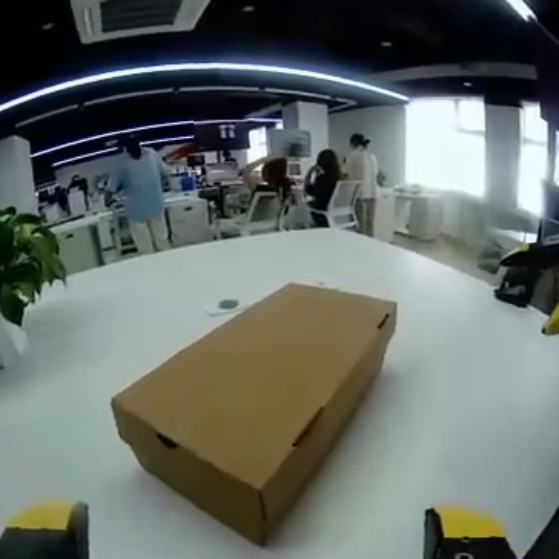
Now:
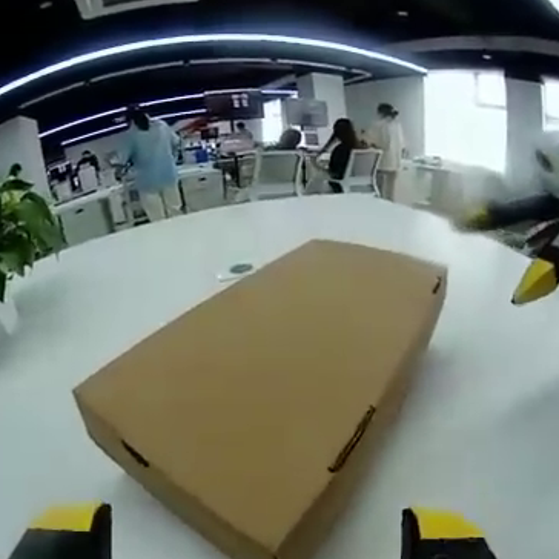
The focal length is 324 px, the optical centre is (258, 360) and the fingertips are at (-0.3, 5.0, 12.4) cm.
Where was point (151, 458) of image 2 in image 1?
[180, 440]
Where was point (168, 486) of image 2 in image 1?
[188, 461]
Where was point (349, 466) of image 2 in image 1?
[307, 443]
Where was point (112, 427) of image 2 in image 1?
[149, 423]
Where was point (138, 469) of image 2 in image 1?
[162, 454]
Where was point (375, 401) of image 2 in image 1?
[325, 403]
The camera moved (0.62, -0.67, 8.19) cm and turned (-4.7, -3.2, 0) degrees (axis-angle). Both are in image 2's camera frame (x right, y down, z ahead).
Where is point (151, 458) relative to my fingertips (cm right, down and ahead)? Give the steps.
Same point in image 1: (180, 440)
Lens distortion: small
With the camera's turn undone = (180, 440) rotated by (4.7, 3.2, 0) degrees = (200, 412)
Shift in x = 200 − 151 = 49 px
Pixels from centre = 200 − 258 = -58 px
Depth = (focal length × move right − pixels from centre × move ahead) / shift = (324 × 0.62 − (-58) × 8.19) / 49 = (200.88 − (-475.02)) / 49 = 675.9 / 49 = 13.8 cm
Right of the camera ≈ -4.9 cm
Down from the camera ≈ 4.5 cm
From the fingertips = (right, down, depth) − fingertips = (-4.9, 4.5, 13.8) − (-0.3, 5.0, 12.4) = (-4.6, -0.5, 1.4) cm
Between the fingers? maybe
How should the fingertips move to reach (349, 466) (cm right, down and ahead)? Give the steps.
Same point in image 1: (307, 443)
Lens distortion: small
With the camera's turn undone = (307, 443) rotated by (4.7, 3.2, 0) degrees = (325, 416)
Shift in y = 416 − 466 = -50 px
Pixels from centre = 416 − 360 = 56 px
Depth = (focal length × move down − pixels from centre × move ahead) / shift = (324 × (-0.67) − 56 × 8.19) / (-50) = (-217.08 − 458.64) / (-50) = -675.72 / (-50) = 13.5 cm
Right of the camera ≈ 4.1 cm
Down from the camera ≈ 4.7 cm
From the fingertips = (right, down, depth) − fingertips = (4.1, 4.7, 13.5) − (-0.3, 5.0, 12.4) = (4.4, -0.3, 1.1) cm
Between the fingers? maybe
